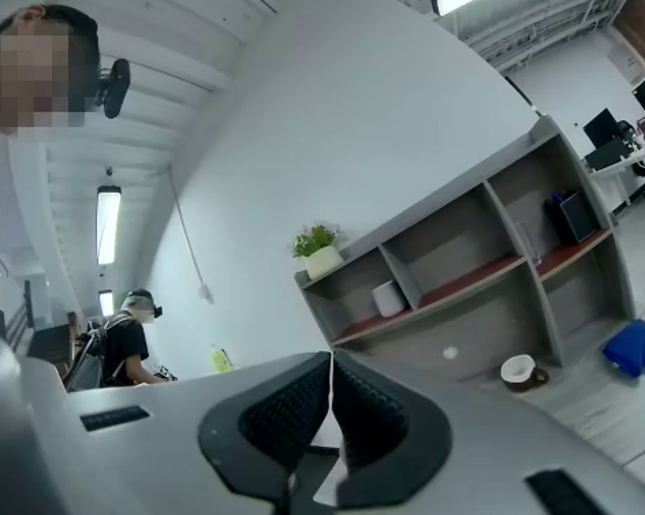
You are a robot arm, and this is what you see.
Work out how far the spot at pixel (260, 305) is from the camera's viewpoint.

109 centimeters

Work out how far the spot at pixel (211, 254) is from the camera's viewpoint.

132 centimeters

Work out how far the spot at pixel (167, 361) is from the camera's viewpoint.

259 centimeters

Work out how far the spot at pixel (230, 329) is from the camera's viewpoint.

131 centimeters

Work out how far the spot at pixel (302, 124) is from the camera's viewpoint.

80 centimeters

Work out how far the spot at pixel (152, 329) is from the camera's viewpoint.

281 centimeters

